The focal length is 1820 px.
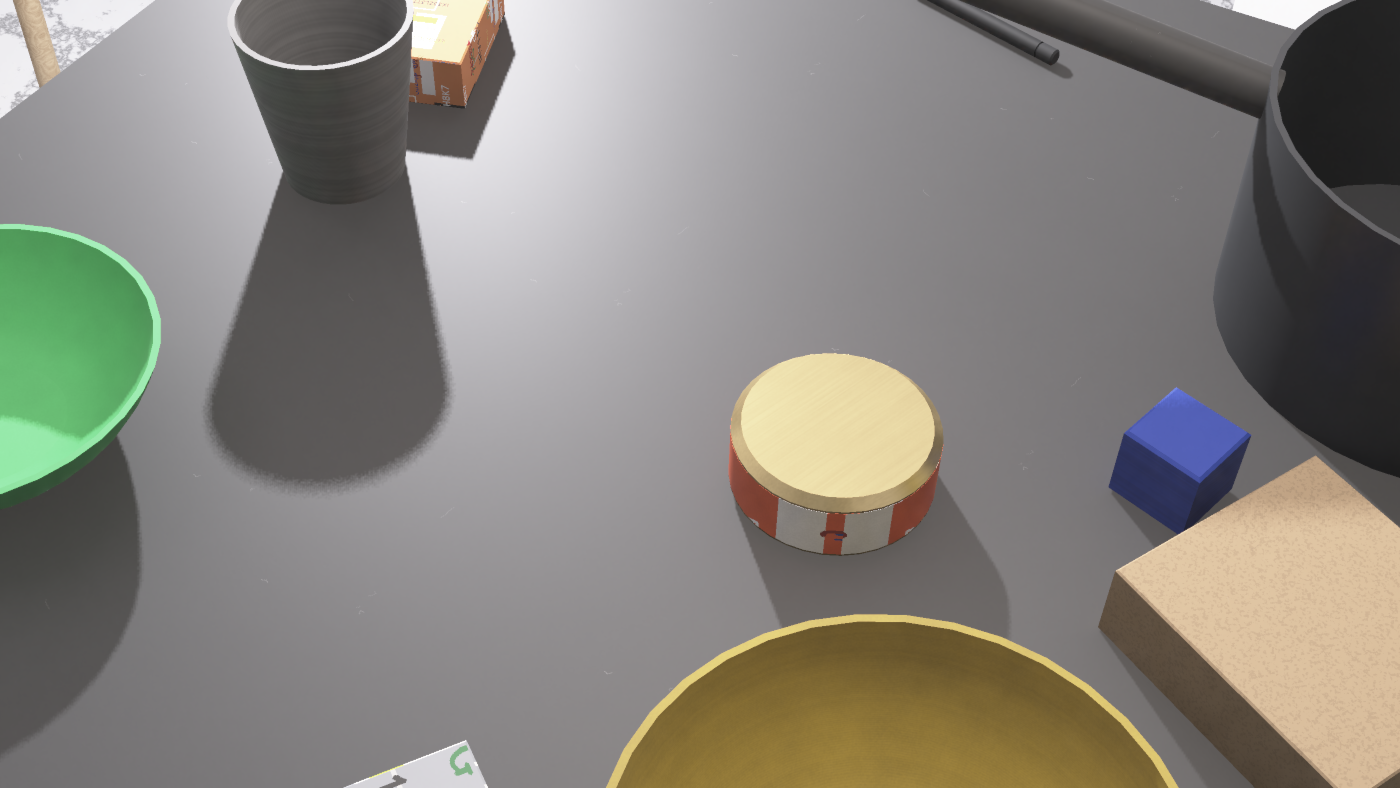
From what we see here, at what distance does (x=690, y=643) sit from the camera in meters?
0.691

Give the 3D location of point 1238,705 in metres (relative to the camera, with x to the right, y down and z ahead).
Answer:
(0.190, 0.110, 0.640)

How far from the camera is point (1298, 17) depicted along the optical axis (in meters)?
1.872

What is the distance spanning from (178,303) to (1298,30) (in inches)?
19.75

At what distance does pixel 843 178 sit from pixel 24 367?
0.383 metres

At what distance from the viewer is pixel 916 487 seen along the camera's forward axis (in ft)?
2.312

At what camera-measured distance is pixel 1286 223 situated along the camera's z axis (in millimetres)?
731

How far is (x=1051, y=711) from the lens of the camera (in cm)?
61.2

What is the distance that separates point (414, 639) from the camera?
690 mm

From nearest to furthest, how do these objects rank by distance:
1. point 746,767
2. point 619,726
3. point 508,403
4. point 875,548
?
point 746,767 → point 619,726 → point 875,548 → point 508,403

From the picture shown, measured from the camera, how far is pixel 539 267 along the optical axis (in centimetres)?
83.1

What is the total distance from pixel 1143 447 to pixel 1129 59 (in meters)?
0.167

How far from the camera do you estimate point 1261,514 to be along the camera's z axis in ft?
2.271

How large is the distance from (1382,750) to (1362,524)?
0.101 metres

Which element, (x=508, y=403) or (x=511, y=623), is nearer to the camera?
(x=511, y=623)

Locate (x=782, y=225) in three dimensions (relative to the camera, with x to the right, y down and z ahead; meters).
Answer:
(0.039, -0.079, 0.854)

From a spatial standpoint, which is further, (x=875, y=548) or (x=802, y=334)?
(x=802, y=334)
